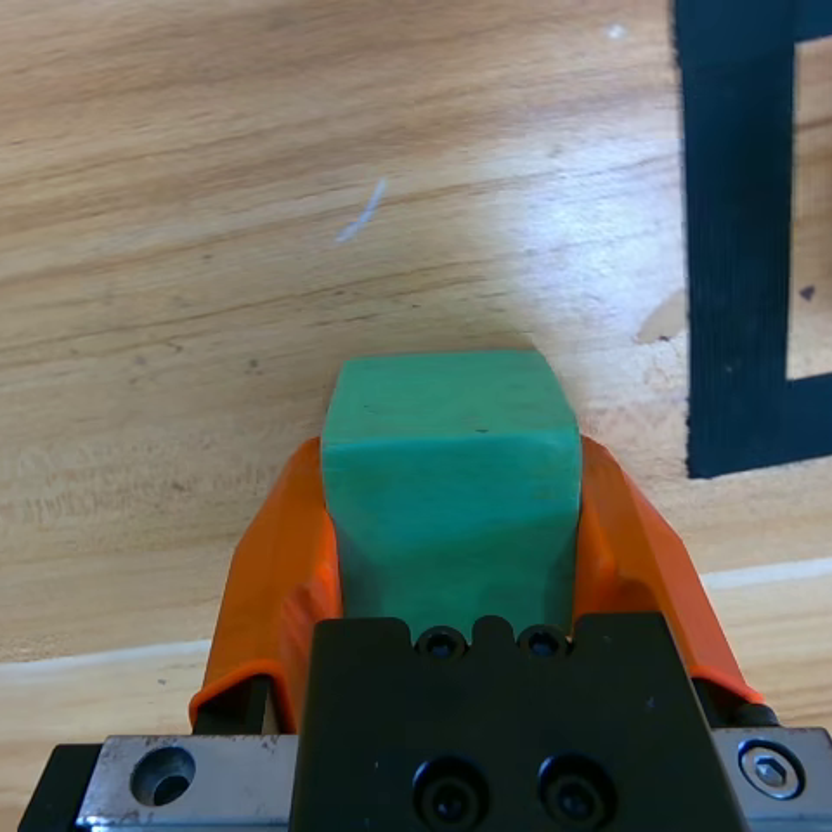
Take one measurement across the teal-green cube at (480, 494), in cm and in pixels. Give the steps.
Real size ≈ 4.0 cm
Opposite edges: (326, 494), (579, 494)
Size in the image = 579 - 326 = 253 px
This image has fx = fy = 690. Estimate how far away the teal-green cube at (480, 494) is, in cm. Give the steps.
Distance from the camera = focal length · real size / size in the image = 690 · 4.0 / 253 = 10.9 cm
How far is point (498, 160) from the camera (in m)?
0.125
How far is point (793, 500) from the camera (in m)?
0.152
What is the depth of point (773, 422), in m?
0.144
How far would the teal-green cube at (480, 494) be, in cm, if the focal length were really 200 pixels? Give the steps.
Distance from the camera = focal length · real size / size in the image = 200 · 4.0 / 253 = 3.2 cm
